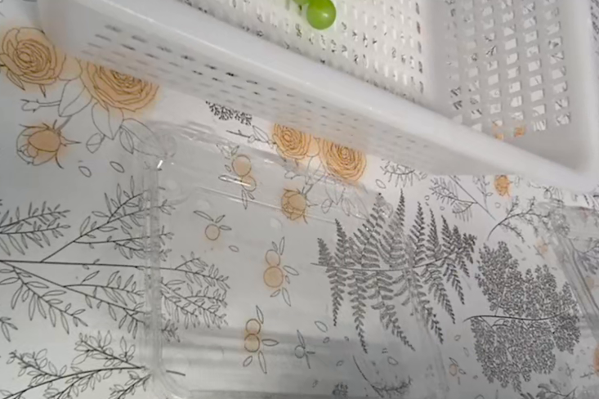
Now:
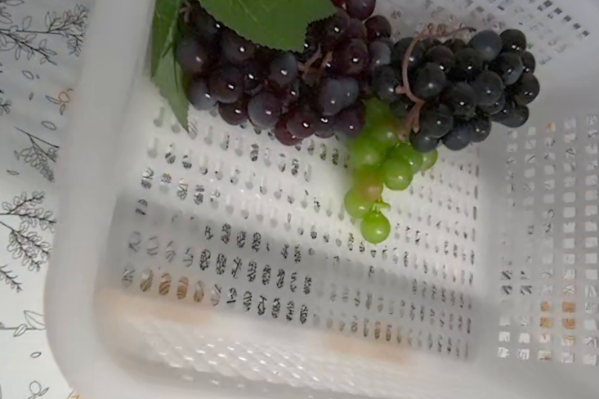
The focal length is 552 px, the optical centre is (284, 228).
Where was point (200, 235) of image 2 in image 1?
out of view
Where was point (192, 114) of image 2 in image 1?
out of view
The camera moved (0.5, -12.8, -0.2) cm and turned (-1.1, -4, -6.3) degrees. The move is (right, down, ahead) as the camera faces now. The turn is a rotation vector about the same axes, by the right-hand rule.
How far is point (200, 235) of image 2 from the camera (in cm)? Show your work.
Match in image 1: out of view, so can't triangulate
Depth ≈ 29.3 cm
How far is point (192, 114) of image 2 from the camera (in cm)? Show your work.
Match in image 1: out of view, so can't triangulate
Depth ≈ 29.6 cm
